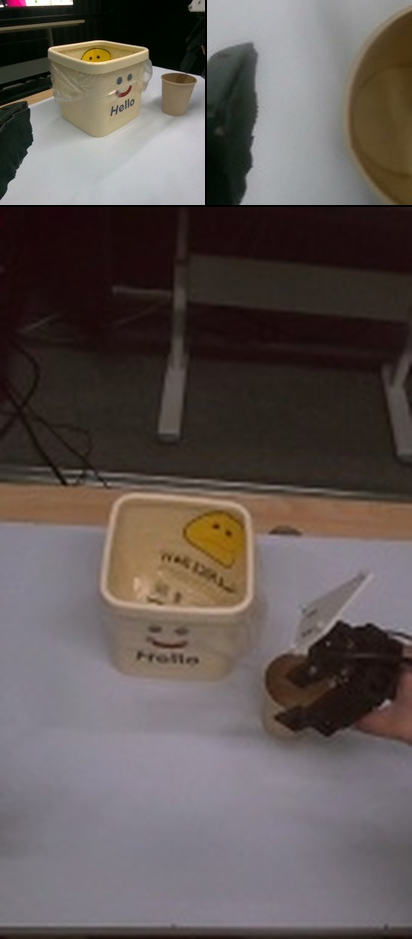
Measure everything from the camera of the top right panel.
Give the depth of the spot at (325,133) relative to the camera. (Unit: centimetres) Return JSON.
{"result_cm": 20.7}

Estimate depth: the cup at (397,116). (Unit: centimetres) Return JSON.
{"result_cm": 20.7}

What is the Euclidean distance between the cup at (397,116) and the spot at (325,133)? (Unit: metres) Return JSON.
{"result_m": 0.038}

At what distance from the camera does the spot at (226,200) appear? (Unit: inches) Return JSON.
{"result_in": 3.2}

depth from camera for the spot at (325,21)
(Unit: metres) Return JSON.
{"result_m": 0.211}

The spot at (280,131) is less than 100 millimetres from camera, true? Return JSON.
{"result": false}

